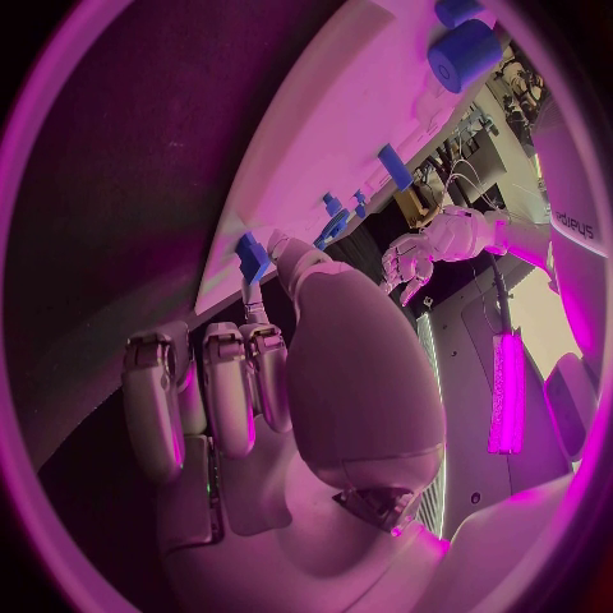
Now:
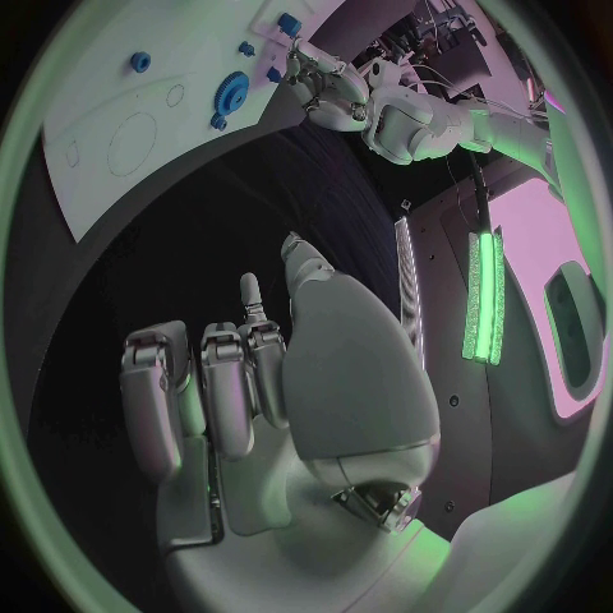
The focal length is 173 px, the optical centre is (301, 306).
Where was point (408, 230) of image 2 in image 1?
[429, 326]
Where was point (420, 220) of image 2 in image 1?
[442, 316]
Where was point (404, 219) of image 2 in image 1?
[425, 315]
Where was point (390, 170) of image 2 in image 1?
hidden
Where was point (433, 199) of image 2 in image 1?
[454, 295]
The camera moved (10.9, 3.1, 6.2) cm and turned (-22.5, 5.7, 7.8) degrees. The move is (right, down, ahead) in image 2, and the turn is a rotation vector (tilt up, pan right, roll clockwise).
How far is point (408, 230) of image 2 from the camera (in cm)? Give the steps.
Same point in image 1: (429, 326)
Lens distortion: too large to triangulate
Estimated depth ≈ 239.6 cm
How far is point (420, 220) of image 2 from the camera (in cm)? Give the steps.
Same point in image 1: (442, 316)
Lens distortion: too large to triangulate
Estimated depth ≈ 226.1 cm
